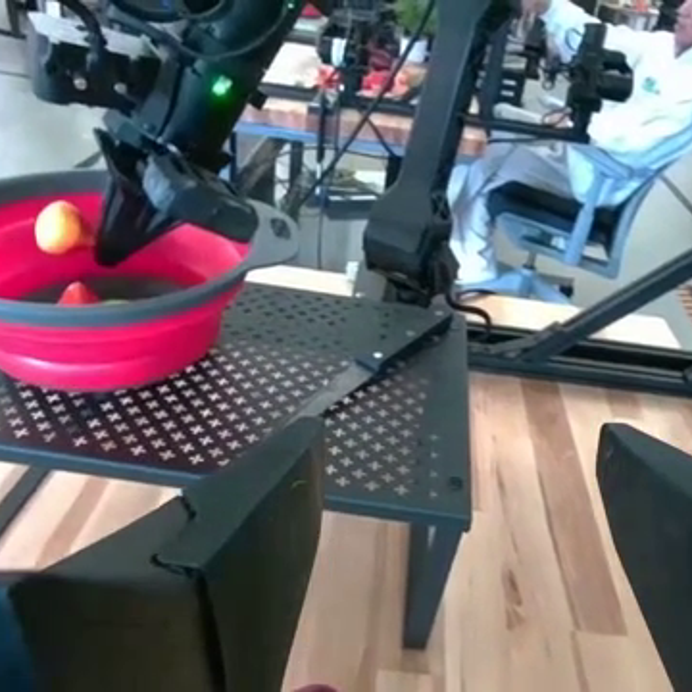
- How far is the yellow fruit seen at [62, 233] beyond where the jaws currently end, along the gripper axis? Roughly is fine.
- 0.31 meters
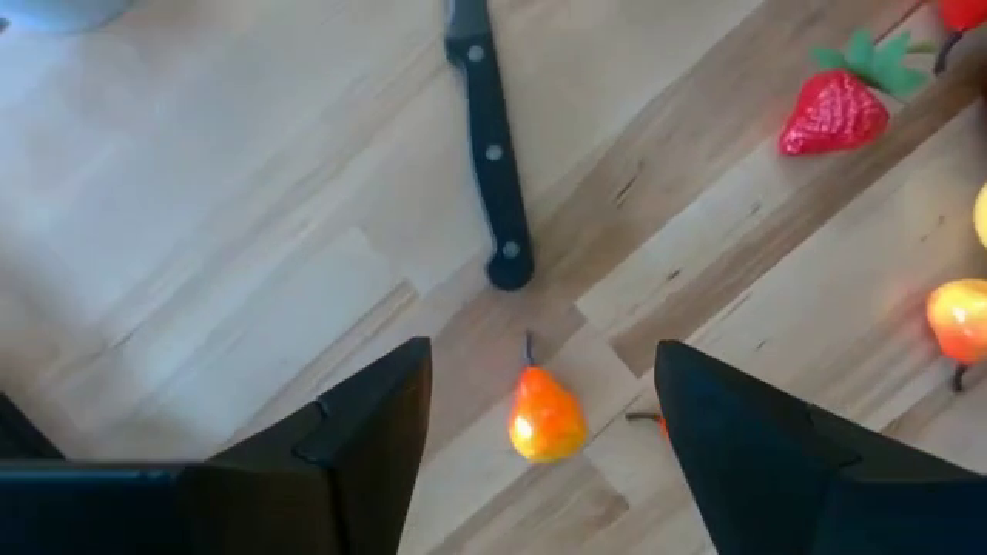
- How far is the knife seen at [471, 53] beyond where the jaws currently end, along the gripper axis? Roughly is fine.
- 0.13 meters
